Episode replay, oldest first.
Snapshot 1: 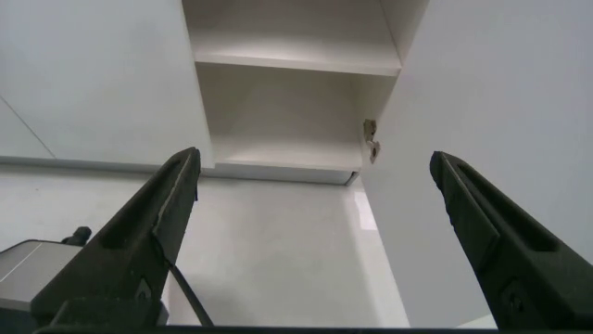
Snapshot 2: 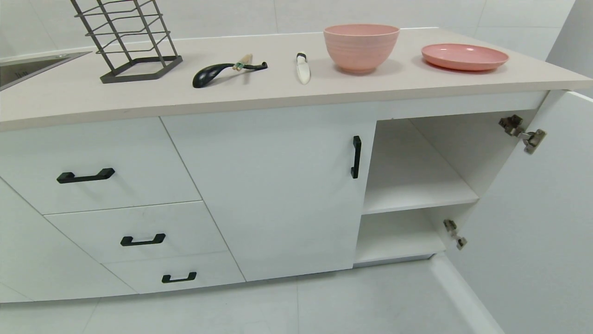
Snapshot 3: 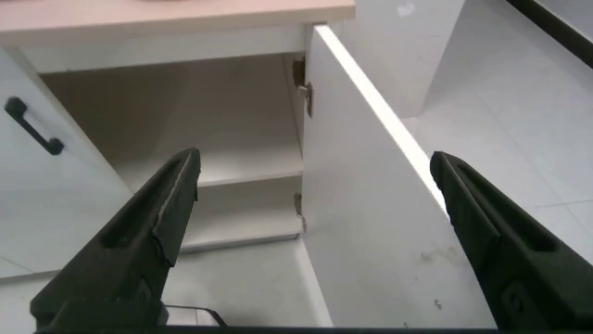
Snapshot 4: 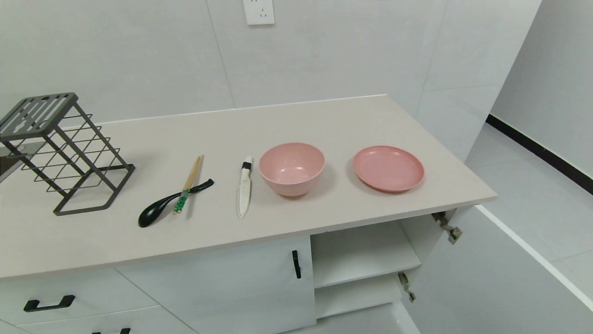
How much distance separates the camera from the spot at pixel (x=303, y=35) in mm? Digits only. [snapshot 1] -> 578
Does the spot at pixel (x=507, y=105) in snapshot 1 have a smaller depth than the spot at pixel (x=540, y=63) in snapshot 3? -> yep
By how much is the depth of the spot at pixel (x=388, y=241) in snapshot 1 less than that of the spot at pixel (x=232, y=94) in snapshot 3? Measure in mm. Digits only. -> 165
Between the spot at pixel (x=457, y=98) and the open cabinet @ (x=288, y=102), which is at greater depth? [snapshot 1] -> open cabinet @ (x=288, y=102)
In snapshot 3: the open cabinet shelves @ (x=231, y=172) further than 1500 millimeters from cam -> nope
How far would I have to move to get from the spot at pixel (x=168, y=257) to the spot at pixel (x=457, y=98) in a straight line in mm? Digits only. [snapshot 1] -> 422
